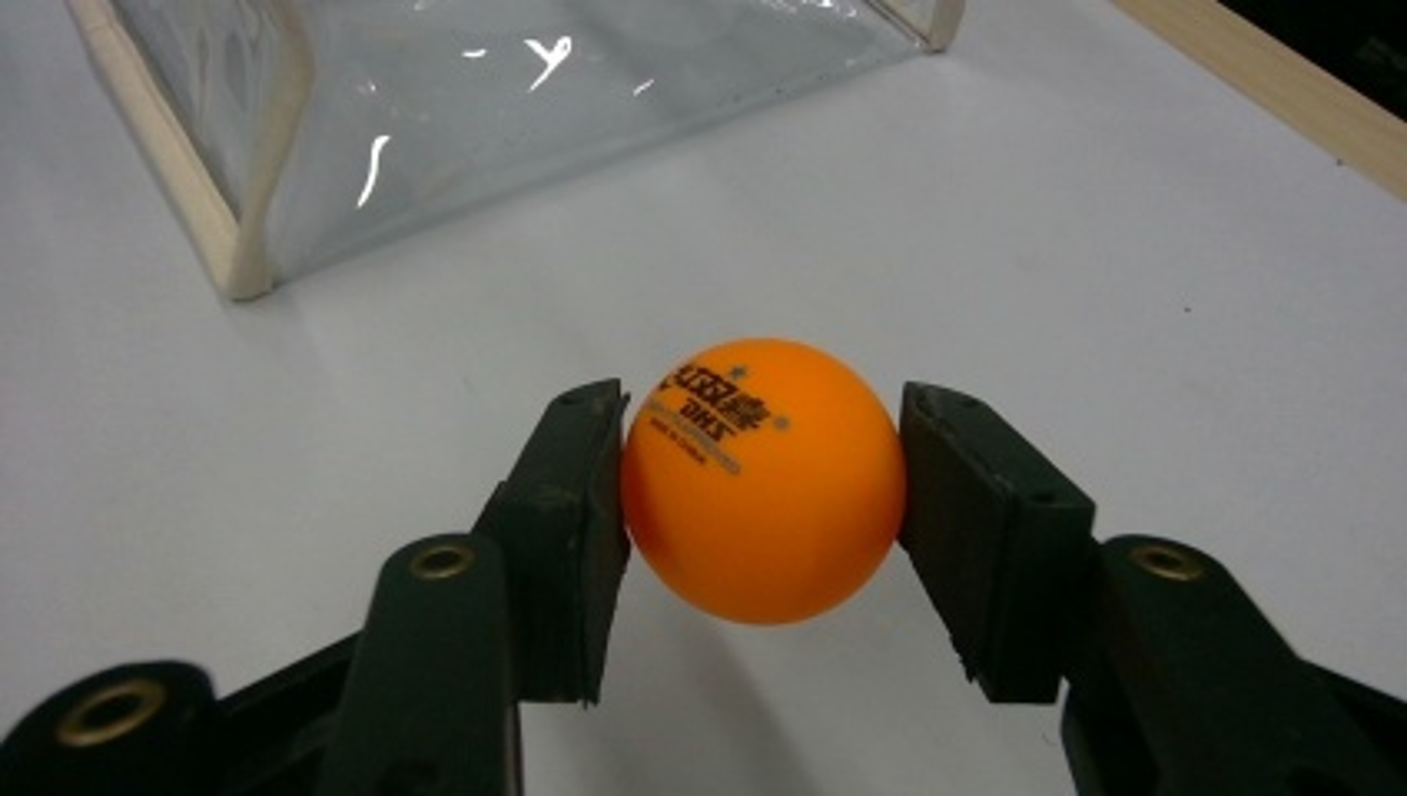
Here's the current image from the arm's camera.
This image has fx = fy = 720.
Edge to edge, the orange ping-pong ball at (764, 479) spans 0.031 metres.
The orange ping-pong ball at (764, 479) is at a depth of 0.070 metres.
